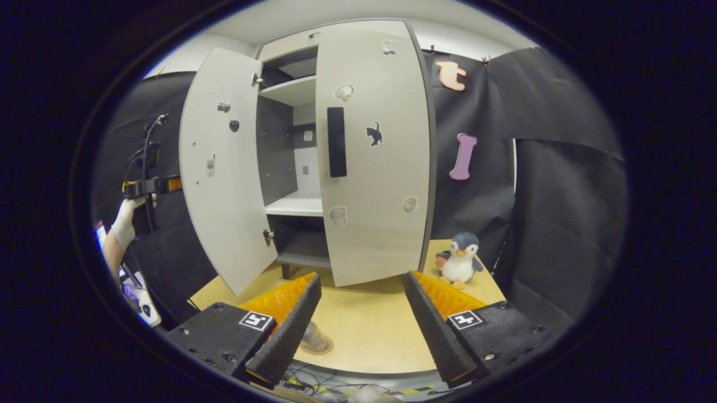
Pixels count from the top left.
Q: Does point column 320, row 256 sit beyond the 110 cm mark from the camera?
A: No.
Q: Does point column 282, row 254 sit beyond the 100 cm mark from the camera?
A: No.
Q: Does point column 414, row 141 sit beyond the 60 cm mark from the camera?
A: No.
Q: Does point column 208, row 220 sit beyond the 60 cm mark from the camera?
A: No.
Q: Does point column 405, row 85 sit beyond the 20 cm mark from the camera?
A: Yes.
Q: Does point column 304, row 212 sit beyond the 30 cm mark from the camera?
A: Yes.
